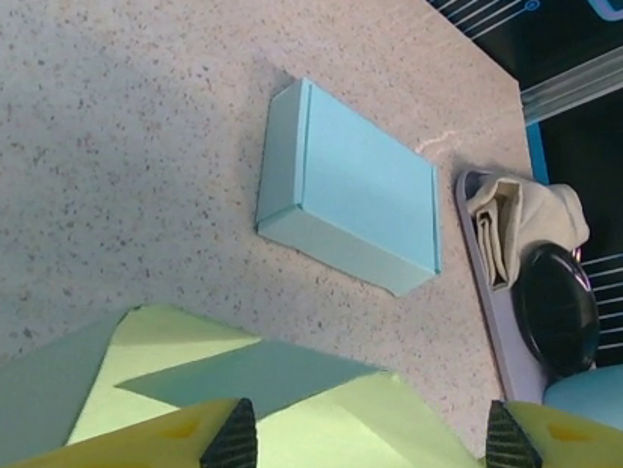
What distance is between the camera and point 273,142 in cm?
41.1

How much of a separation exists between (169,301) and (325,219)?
0.359 ft

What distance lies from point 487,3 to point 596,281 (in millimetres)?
373

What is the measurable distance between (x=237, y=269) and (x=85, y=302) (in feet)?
0.323

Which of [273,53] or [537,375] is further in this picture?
[537,375]

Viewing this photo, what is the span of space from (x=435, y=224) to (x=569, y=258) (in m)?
0.279

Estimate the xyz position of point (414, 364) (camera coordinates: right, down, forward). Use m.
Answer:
(0.084, 0.106, 0.475)

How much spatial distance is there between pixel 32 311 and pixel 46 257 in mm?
27

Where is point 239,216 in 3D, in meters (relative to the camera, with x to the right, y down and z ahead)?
(-0.046, -0.012, 0.389)

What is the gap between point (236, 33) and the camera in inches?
17.07

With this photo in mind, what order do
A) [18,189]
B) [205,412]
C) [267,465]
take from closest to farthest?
[205,412], [267,465], [18,189]

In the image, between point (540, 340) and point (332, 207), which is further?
point (540, 340)

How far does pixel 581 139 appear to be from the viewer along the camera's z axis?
790mm

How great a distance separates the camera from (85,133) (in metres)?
0.330

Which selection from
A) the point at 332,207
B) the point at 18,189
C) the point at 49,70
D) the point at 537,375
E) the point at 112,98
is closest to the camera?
the point at 18,189

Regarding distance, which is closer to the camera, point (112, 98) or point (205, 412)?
point (205, 412)

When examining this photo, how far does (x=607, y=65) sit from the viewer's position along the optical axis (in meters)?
0.760

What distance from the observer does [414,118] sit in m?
0.579

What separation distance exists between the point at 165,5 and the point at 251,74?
75mm

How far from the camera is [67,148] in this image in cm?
32.0

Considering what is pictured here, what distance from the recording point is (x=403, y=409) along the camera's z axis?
0.471ft

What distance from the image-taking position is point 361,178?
0.420 meters

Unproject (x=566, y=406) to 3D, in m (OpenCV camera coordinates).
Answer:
(0.255, 0.173, 0.571)
